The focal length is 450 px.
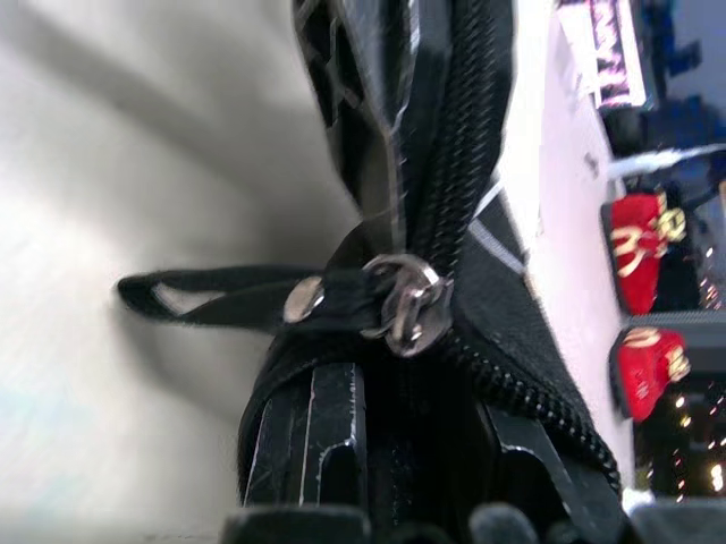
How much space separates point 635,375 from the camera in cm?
59.8

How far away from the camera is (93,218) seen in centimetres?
11.4

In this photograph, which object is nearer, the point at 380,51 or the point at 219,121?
the point at 380,51

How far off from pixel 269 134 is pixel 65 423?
0.108 meters

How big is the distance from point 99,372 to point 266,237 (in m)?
0.065

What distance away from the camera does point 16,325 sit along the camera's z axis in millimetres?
98

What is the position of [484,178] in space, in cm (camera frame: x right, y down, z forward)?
(2.0, -1.5, 7.0)

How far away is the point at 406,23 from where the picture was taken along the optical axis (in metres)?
0.067

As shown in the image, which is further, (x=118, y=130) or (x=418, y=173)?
(x=118, y=130)

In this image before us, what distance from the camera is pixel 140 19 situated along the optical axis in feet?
0.431

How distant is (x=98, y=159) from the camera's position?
0.382 feet

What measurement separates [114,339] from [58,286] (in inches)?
0.73

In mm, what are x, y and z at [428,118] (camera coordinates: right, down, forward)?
(11, -23, 68)

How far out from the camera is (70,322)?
0.351ft

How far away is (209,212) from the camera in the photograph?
0.458 feet

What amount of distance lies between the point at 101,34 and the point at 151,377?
9.5cm

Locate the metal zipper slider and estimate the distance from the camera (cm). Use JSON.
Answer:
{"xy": [407, 303], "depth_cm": 6.4}

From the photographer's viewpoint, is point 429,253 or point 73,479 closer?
point 429,253
